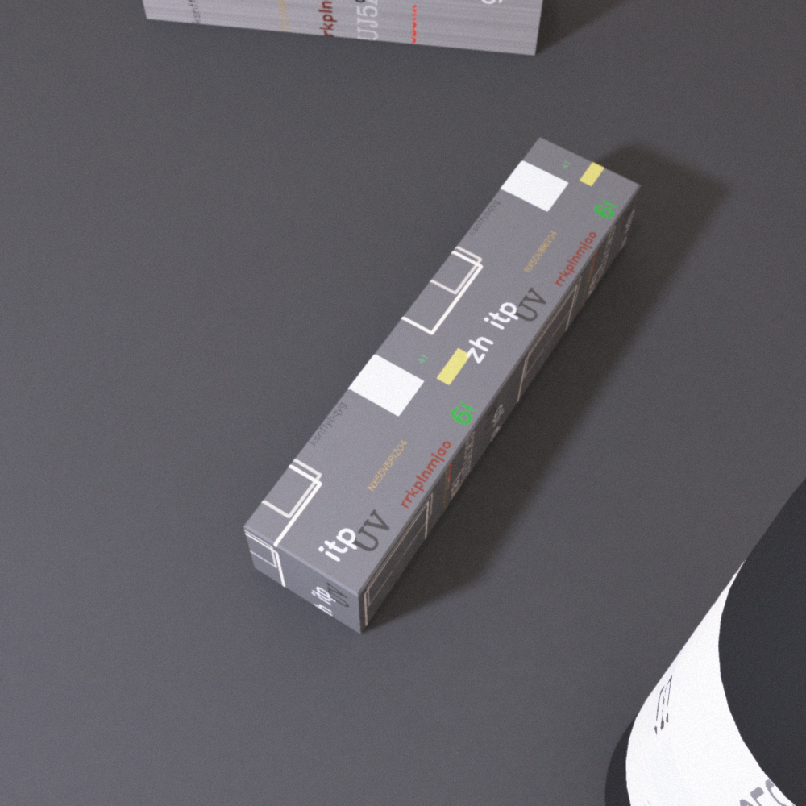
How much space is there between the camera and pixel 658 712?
1.004 ft

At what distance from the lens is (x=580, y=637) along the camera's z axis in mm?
405

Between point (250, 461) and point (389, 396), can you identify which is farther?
point (250, 461)

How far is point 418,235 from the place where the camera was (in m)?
0.487

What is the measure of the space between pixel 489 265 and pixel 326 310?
72 millimetres

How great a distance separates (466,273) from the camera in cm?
43.1

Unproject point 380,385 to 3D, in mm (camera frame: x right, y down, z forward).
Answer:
(-8, -6, 408)

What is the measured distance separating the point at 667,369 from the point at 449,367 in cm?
9.7

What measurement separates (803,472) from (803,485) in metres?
0.222

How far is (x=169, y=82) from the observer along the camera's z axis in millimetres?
526

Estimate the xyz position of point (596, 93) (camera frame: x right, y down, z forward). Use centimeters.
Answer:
(8.6, -13.7, 52.6)

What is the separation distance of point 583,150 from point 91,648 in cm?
28.5

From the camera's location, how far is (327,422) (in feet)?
1.315

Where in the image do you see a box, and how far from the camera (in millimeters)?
(441, 386), 408 millimeters

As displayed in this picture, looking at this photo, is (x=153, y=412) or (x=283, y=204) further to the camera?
(x=283, y=204)

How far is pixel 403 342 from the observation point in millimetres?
417

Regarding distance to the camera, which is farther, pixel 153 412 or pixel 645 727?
pixel 153 412

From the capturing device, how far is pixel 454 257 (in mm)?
435
